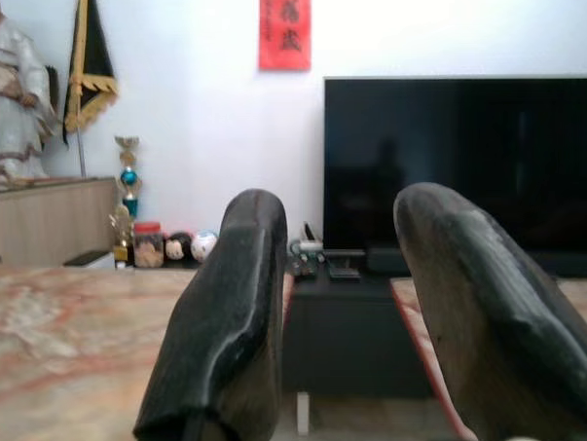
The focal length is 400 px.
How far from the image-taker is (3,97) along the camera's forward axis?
1248mm

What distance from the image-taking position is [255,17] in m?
1.368

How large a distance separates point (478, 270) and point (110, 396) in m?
0.462

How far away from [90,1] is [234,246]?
1.700m

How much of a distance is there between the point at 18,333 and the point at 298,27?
1.228m

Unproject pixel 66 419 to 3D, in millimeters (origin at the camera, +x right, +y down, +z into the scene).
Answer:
(-225, 197, 388)

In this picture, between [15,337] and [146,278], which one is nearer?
[15,337]

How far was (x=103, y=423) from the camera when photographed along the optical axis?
0.379 meters

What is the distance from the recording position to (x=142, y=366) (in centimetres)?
47.9

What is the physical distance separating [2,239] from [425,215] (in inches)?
46.50

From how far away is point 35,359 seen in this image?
0.496m

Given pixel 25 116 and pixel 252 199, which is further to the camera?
pixel 25 116

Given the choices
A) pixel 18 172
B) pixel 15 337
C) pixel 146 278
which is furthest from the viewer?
pixel 18 172

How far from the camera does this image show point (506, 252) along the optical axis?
0.212 ft

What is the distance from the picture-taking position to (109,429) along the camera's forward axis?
37.2cm

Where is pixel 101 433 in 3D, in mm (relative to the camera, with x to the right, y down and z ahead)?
(-180, 200, 366)

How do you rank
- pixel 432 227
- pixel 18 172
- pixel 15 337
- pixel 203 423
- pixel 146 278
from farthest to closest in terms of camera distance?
pixel 18 172
pixel 146 278
pixel 15 337
pixel 432 227
pixel 203 423

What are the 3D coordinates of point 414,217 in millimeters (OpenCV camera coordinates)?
(28, -1, 89)

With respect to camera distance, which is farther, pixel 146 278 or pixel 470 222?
pixel 146 278

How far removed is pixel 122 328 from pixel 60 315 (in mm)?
126

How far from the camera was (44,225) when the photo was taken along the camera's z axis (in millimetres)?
1118

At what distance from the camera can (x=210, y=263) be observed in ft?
0.228

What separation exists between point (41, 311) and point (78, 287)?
124mm
